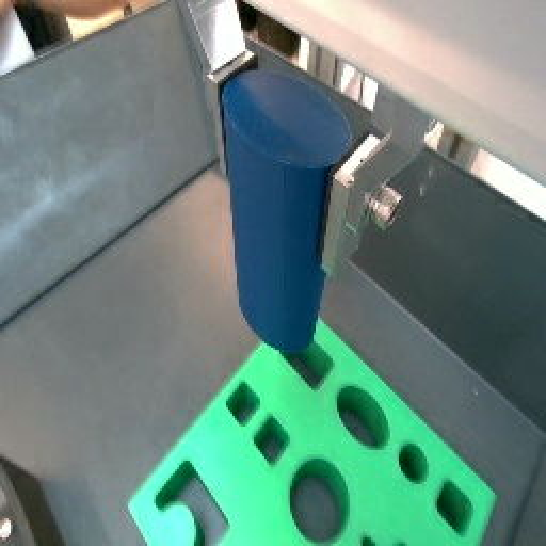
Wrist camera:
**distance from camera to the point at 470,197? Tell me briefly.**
Roughly 0.339 meters from the viewpoint.

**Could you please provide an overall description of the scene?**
A gripper with two jaws is holding an object above a flat board that has cut-outs of various shapes. The board rests on a grey surface enclosed by grey walls. Part of a brighter background is visible beyond the walls.

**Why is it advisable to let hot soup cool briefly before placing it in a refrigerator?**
Allowing it to cool briefly helps to avoid warming the other food stored inside.

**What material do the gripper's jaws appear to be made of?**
Silver-coloured metal

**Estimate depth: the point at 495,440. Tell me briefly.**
Roughly 0.362 meters.

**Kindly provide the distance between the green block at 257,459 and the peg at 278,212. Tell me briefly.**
Straight line: 0.235 meters.

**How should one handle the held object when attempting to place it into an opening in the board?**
Keep it firmly gripped and upright, align it with an opening that matches its shape, and lower it gently without forcing it.

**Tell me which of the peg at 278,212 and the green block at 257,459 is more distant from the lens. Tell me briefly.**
My answer is the green block.

